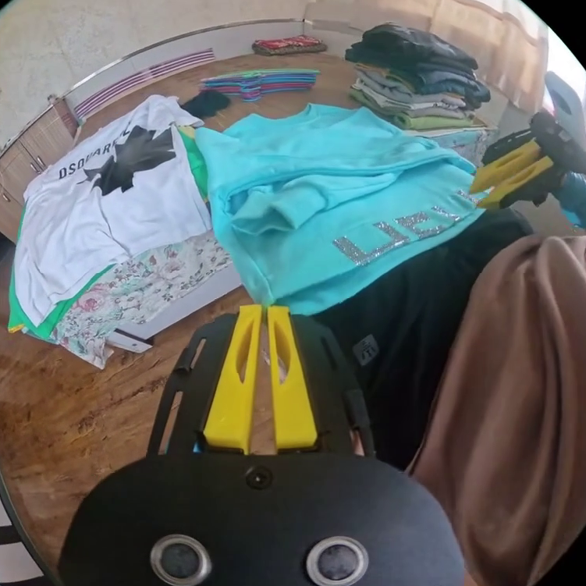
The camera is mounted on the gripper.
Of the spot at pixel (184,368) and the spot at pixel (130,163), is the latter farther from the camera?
Yes.
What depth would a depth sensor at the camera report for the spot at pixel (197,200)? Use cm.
36.8
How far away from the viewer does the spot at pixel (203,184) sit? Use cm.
35.9
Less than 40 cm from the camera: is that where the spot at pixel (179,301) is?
No.
